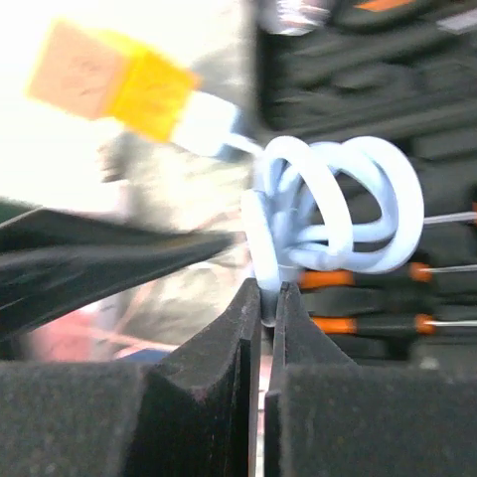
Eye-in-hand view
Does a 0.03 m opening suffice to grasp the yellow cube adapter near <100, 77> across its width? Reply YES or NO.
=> NO
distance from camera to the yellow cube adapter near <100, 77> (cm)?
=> 27.1 cm
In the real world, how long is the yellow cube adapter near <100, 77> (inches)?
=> 4.0 in
